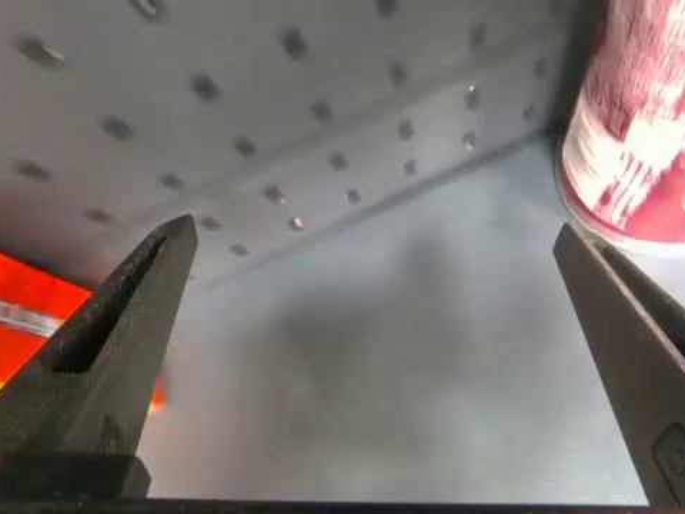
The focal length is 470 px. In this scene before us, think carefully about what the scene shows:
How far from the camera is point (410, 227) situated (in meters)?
0.187

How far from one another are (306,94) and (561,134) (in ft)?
0.370

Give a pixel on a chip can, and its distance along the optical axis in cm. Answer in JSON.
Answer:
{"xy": [681, 129], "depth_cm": 11.9}

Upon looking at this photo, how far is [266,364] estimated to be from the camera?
177mm

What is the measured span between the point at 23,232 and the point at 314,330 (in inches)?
3.91

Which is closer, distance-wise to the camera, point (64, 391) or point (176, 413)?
point (64, 391)

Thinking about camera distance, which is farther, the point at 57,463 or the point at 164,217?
the point at 164,217

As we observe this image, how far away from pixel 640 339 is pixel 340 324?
10.5cm

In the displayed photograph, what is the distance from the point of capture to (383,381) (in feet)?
0.549

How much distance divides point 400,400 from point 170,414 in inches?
3.43

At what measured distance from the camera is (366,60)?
12.7 cm

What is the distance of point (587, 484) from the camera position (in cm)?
14.4

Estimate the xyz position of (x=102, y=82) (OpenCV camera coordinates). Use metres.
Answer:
(-0.054, -0.039, 0.104)

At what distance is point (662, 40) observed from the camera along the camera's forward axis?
0.106 meters

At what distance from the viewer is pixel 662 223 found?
15.1 cm

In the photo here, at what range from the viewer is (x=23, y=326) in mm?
124

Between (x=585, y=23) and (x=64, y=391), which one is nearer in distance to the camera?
(x=64, y=391)

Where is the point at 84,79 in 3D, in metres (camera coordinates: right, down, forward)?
(-0.056, -0.039, 0.102)
